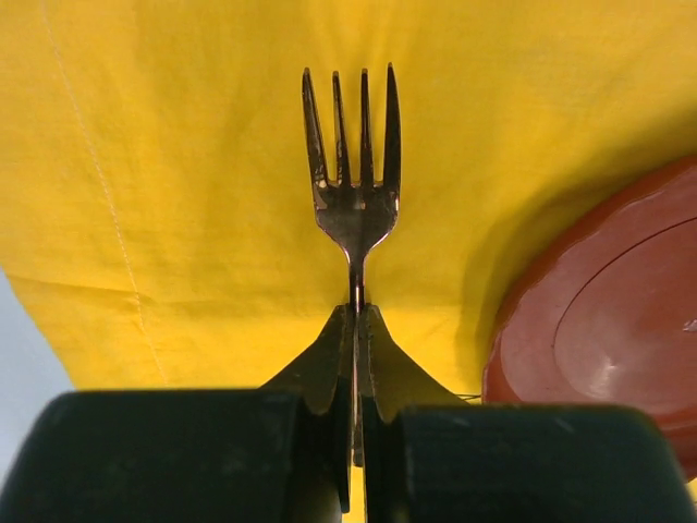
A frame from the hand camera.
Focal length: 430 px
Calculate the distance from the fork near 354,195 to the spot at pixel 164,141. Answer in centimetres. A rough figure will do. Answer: It's about 6 cm.
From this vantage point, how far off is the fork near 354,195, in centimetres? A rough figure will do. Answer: 12 cm.
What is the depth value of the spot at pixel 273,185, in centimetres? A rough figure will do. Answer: Approximately 13 cm.
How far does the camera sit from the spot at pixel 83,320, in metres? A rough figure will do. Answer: About 0.16 m from the camera.
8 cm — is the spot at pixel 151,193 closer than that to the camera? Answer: No
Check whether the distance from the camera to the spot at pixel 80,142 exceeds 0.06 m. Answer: Yes
